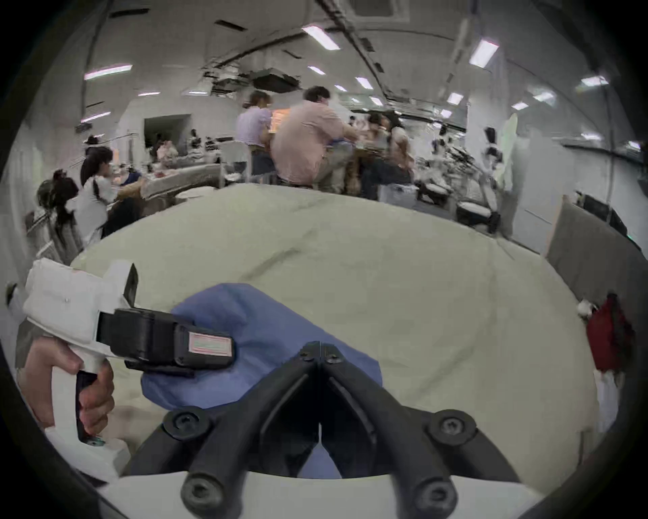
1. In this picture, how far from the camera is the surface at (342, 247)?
47.5 cm.
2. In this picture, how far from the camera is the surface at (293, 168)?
127.8 cm.
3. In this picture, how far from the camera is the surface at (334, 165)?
140.6 cm.
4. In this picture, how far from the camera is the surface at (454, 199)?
296.6 cm.
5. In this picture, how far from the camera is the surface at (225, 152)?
141.2 cm.
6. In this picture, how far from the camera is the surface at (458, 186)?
290.9 cm.
